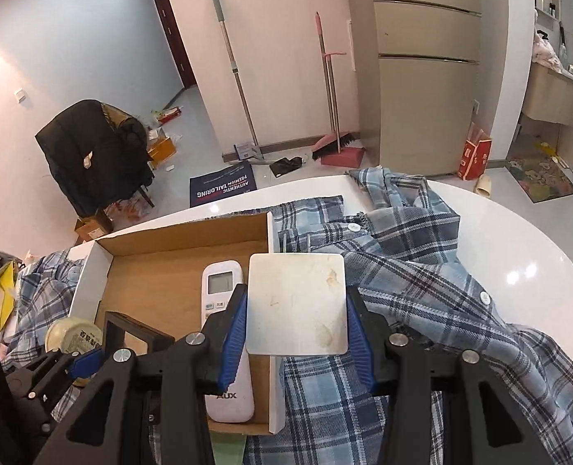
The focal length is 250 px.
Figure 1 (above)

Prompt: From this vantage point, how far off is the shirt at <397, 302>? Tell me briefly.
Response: About 6.2 inches from the camera.

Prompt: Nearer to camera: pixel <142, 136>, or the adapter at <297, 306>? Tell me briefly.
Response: The nearer one is the adapter at <297, 306>.

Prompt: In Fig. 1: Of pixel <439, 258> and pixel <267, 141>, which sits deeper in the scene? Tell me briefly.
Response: Pixel <267, 141>, I'd say.

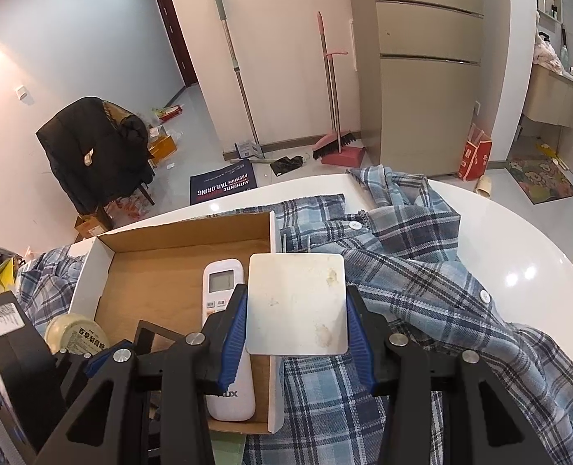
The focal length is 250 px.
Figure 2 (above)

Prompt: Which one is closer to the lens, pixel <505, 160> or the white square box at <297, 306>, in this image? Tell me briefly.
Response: The white square box at <297, 306>, I think.

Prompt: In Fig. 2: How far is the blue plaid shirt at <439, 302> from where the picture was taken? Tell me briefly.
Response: 5.9 inches, roughly.

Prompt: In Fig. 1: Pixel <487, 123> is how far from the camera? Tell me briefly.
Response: It's roughly 40.4 inches from the lens.

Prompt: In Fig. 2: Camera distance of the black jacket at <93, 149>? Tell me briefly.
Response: That's 39.0 inches.

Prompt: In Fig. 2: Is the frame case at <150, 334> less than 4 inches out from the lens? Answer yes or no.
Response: No.

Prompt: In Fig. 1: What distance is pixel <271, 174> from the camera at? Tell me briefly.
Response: 59.8 inches, roughly.

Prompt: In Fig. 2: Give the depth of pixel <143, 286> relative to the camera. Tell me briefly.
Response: About 9.7 inches.

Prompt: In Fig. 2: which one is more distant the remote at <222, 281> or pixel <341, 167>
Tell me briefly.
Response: I'd go with pixel <341, 167>.

